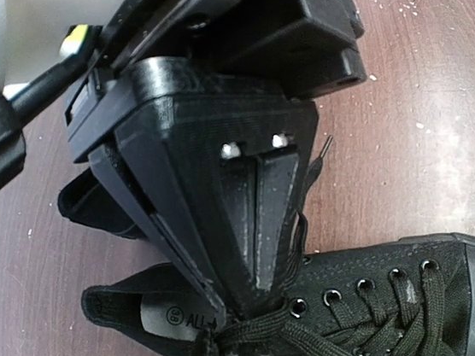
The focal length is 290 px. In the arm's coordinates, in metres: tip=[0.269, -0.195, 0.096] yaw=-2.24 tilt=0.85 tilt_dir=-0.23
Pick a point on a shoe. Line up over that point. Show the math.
Shoe: at (386, 313)
Going straight down, the gripper lands at: (281, 313)
Gap right in the picture ≈ 0.060 m
Gap up in the picture ≈ 0.003 m
Picture right, in the arm's axes = (cos(yaw), sin(yaw)) = (cos(-2.24), sin(-2.24)) = (-0.620, -0.784)
Picture up, in the arm's axes = (-sin(yaw), cos(yaw)) = (0.784, -0.620)
Move = gap right * picture right + gap up * picture up = 0.060 * (-0.620, -0.784) + 0.003 * (0.784, -0.620) = (-0.035, -0.049) m
New position = tip + move = (0.269, -0.195) + (-0.035, -0.049) = (0.234, -0.244) m
Distance to move = sqrt((-0.035)^2 + (-0.049)^2) = 0.060 m
Lined up already (within 0.02 m)? 0.060 >= 0.02, so no
